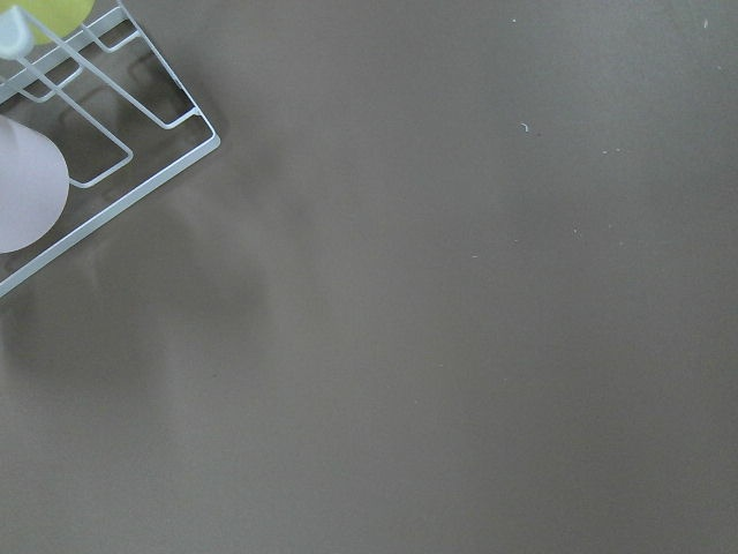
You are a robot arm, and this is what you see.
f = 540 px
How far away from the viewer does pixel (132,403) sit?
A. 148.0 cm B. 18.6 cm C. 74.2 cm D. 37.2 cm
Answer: D
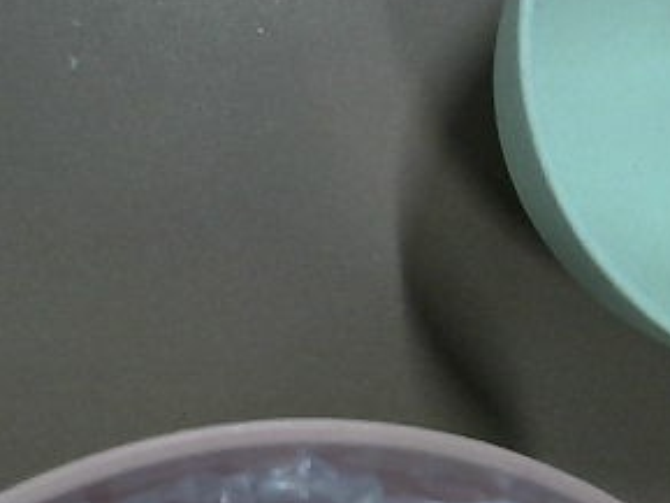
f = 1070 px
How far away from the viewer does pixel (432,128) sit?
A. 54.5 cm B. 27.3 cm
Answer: B
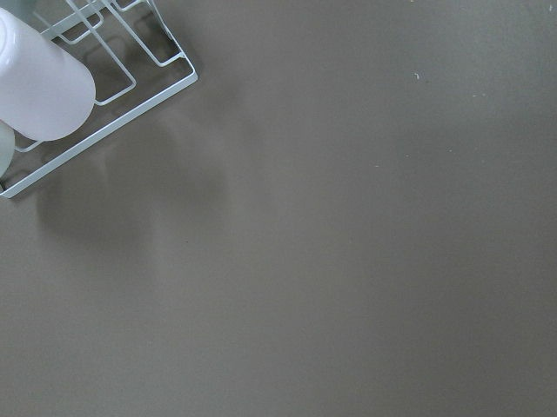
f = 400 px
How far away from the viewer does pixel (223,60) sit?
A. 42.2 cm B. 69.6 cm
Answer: A
